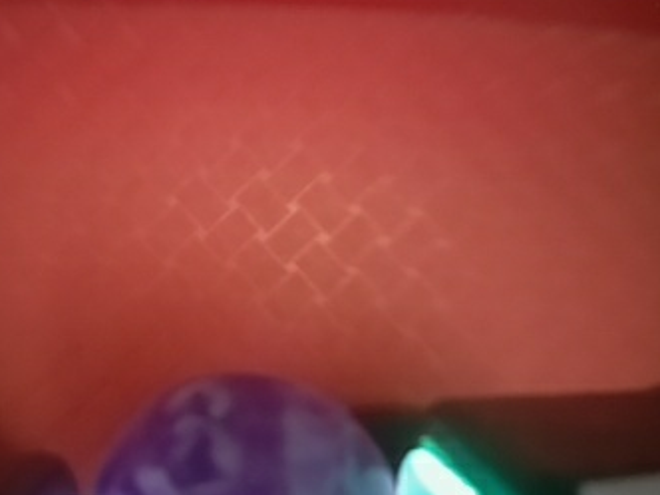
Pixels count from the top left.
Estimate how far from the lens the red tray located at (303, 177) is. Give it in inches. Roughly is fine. ~5 inches.
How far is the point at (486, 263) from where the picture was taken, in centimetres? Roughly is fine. ~13 centimetres.
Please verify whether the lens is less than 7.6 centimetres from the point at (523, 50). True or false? False.
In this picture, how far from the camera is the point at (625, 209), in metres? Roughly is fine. ~0.13 metres.
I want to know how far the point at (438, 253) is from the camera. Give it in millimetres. ~129 millimetres.
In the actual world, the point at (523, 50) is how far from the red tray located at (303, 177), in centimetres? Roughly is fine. ~5 centimetres.
